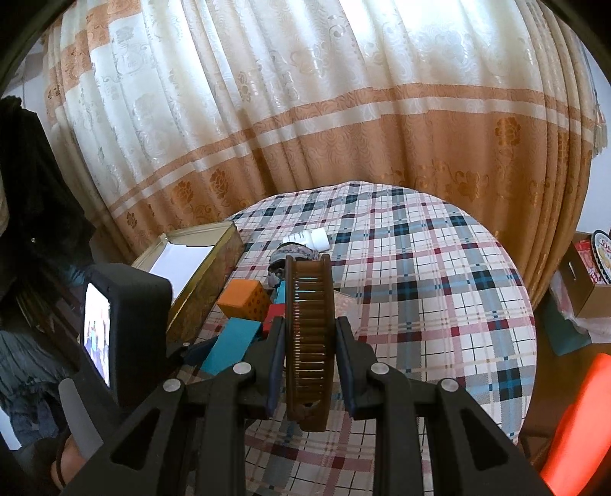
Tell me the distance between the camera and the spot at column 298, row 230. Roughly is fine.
15 inches
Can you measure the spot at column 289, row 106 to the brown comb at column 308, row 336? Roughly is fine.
19 inches
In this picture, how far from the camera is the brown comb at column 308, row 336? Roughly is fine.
4 inches
